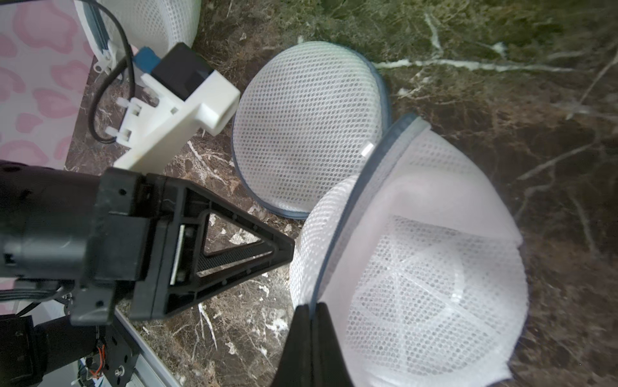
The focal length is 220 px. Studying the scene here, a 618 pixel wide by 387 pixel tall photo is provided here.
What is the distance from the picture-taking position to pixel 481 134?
0.169 meters

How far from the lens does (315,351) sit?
7.0cm

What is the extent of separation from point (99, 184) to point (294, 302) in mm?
121

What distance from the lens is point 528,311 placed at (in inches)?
5.99

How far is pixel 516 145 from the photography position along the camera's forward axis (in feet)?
0.526

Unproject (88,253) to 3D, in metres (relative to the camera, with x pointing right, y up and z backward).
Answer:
(-0.100, -0.026, -0.099)

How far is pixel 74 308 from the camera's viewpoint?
99mm

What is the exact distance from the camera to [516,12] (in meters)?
0.165

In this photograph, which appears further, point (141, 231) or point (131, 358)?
point (131, 358)

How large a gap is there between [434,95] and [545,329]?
0.177 metres

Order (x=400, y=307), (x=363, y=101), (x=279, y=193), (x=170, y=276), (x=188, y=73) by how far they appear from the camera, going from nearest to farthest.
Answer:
(x=170, y=276) < (x=188, y=73) < (x=400, y=307) < (x=363, y=101) < (x=279, y=193)

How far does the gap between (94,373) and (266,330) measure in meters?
0.320

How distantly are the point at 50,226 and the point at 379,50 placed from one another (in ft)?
0.837

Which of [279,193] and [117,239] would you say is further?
[279,193]

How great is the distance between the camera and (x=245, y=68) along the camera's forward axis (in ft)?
0.880

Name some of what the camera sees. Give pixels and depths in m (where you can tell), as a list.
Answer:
- mesh dome (308, 131)
- bag (435, 284): 0.158 m

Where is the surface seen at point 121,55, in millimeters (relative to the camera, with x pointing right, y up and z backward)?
(-206, 144, -241)

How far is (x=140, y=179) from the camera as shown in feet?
0.361
